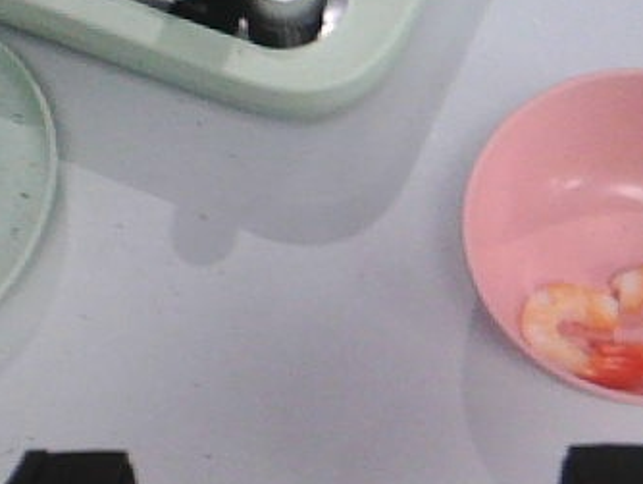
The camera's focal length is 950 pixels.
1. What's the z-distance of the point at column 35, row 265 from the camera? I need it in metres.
Approximately 0.414m.
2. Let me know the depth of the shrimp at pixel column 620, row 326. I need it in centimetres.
That's 38.0cm.
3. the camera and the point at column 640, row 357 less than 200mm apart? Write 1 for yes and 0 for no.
0
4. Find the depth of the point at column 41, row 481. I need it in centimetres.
10.2cm.
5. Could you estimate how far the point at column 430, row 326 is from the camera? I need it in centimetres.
Approximately 39.8cm.
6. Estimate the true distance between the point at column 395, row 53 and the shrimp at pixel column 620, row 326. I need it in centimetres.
They're about 14.4cm apart.
